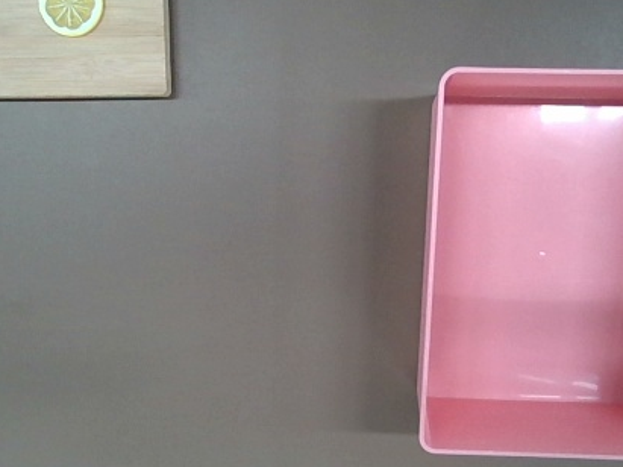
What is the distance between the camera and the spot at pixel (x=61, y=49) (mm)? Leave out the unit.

559

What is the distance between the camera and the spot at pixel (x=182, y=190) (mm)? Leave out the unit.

581

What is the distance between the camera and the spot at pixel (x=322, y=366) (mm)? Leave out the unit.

595

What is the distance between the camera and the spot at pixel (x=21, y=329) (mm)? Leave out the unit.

609

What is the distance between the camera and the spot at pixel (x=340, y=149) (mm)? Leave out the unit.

568

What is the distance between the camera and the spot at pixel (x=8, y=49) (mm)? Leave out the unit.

562

